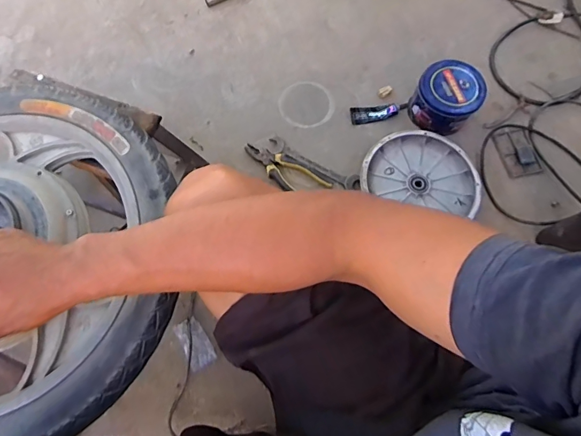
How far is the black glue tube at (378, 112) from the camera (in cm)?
88.7
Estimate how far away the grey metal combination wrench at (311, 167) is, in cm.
85.5
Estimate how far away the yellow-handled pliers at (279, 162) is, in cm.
84.9
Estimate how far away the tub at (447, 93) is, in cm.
84.1
